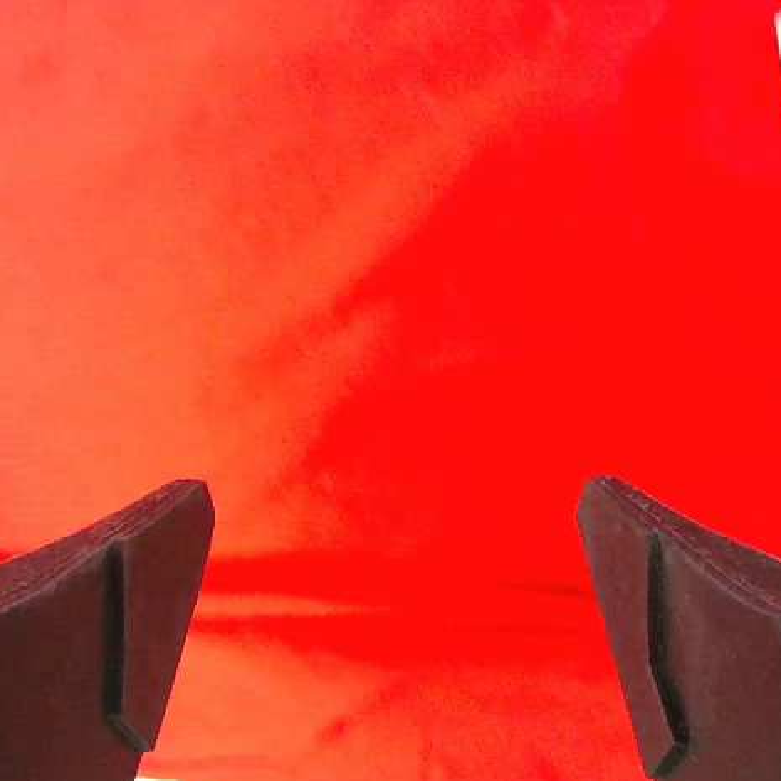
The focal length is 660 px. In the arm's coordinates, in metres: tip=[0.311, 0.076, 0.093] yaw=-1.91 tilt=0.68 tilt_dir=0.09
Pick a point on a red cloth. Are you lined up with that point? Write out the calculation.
Red cloth: pixel (388, 269)
Going straight down, the gripper lands at: (480, 405)
Offset right in the image ≈ -0.031 m
Offset up in the image ≈ 0.045 m
Image right, in the arm's axes = (cos(yaw), sin(yaw)) = (cos(-1.91), sin(-1.91)) = (-0.333, -0.943)
Image up, in the arm's axes = (-sin(yaw), cos(yaw)) = (0.943, -0.333)
Move = offset right × image right + offset up × image up = -0.031 × (-0.333, -0.943) + 0.045 × (0.943, -0.333) = (0.053, 0.014) m
New position = tip + move = (0.311, 0.076) + (0.053, 0.014) = (0.364, 0.090) m
Distance to move = √(0.053² + 0.014²) = 0.055 m
Lined up (within 0.02 m)? 0.055 ≥ 0.02, so no
